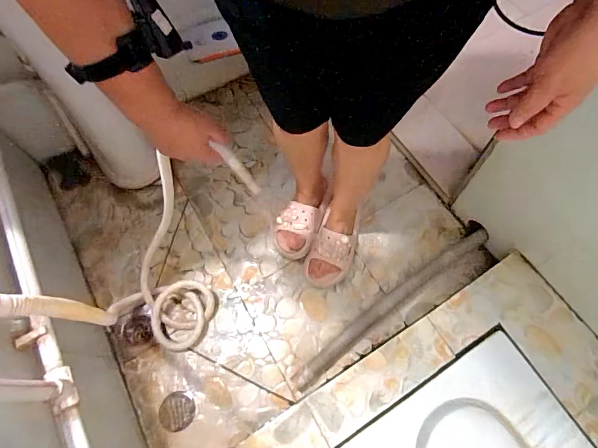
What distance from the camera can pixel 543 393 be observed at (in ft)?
2.452

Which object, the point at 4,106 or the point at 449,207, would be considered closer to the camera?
the point at 4,106

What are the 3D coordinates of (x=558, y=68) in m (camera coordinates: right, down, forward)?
(0.215, -0.129, 0.306)

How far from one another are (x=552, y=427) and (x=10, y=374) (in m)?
0.899

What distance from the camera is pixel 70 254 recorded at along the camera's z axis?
1.041 meters

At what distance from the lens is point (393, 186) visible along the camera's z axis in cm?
105.6

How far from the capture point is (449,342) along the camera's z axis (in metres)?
0.799

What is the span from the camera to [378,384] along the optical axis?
773 millimetres

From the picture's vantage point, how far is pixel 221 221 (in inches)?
40.75

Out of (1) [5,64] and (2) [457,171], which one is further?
(2) [457,171]

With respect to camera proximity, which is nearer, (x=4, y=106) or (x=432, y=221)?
(x=4, y=106)

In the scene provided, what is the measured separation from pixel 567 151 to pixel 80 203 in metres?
1.082

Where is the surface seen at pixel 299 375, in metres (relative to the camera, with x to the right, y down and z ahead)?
(0.002, 0.321, 0.864)

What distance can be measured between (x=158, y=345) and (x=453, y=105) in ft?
3.183

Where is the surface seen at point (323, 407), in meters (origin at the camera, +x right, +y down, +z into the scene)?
(0.048, 0.344, 0.763)

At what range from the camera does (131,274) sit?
99.9 centimetres

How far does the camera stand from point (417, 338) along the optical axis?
80.3 centimetres

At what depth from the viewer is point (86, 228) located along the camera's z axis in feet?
3.388

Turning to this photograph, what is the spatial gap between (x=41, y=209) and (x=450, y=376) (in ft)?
3.332

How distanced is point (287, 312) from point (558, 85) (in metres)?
0.758

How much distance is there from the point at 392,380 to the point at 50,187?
0.954m
